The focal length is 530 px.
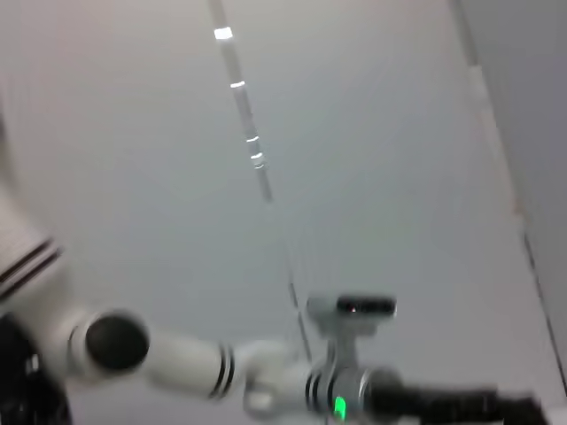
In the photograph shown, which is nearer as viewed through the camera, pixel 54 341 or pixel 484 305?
pixel 54 341

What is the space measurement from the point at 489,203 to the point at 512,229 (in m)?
0.060

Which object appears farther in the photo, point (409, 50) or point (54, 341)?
point (409, 50)

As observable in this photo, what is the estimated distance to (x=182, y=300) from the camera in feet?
2.912

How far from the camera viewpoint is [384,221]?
2.982ft

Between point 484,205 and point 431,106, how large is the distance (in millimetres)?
191

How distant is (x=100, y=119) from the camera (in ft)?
2.916

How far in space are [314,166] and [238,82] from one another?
0.619ft

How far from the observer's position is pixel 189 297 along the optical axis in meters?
0.888

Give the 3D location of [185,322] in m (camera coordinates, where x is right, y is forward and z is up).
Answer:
(-0.171, 0.886, -0.180)

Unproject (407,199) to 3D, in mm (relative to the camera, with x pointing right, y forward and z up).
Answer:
(202, 912, 24)

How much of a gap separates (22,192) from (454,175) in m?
0.717

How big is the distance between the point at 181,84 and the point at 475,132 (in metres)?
0.505

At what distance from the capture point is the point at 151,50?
897 mm

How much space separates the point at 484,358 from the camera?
2.972 feet

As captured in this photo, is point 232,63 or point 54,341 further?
point 232,63

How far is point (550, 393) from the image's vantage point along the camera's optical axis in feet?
2.973

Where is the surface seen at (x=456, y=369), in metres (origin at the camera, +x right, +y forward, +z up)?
(0.279, 0.903, -0.260)

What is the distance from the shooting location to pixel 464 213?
916 millimetres

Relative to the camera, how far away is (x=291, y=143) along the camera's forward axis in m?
0.906

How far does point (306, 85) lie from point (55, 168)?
1.434 ft
